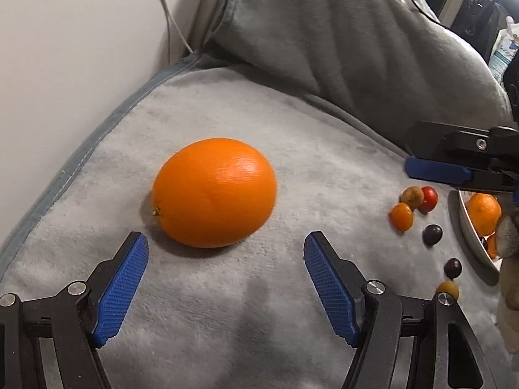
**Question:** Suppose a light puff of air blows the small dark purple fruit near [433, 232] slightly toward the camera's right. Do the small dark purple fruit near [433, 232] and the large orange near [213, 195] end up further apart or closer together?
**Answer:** further apart

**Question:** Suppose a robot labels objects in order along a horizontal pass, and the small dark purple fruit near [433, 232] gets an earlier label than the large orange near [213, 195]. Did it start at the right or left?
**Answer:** right

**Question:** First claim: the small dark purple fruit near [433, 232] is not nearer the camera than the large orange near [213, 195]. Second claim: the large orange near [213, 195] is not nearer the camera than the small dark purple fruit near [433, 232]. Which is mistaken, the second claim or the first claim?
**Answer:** the second claim

